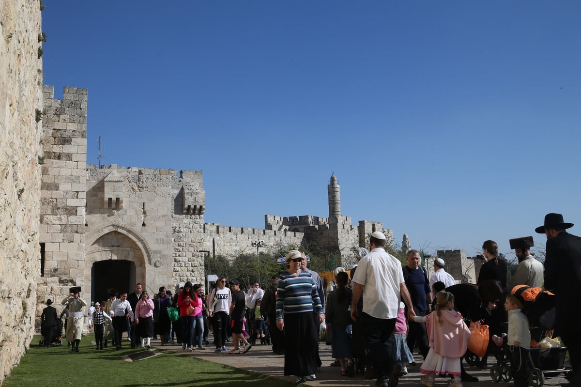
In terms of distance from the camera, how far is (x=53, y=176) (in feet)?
49.7

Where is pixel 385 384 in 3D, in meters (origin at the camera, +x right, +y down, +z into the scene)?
(0.85, 1.70, 5.17)

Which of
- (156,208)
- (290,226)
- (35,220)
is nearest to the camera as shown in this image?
(35,220)

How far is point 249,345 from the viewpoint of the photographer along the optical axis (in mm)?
9781

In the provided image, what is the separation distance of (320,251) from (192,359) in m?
39.0

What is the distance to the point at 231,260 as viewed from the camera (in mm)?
43281

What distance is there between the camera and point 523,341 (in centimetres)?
505

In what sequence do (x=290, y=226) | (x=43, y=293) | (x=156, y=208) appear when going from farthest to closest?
(x=290, y=226), (x=156, y=208), (x=43, y=293)

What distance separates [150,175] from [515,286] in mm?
15623

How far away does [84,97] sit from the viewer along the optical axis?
16094mm

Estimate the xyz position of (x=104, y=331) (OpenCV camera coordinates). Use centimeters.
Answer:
(-394, 292, 1227)

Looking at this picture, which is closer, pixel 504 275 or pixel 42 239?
pixel 504 275

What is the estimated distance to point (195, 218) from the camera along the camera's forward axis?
24016 millimetres

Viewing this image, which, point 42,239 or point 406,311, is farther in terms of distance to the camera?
point 42,239

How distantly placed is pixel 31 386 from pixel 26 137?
3683 mm

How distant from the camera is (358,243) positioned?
5322 centimetres

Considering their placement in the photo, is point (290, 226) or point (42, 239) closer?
point (42, 239)

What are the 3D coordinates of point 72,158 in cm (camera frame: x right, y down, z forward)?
(-581, -94, 1540)

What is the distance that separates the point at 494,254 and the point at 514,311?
3.97 ft

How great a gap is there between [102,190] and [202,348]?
962cm

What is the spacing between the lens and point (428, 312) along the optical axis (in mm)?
7398

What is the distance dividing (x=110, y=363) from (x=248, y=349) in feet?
7.30

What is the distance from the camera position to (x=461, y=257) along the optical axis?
38.8 metres
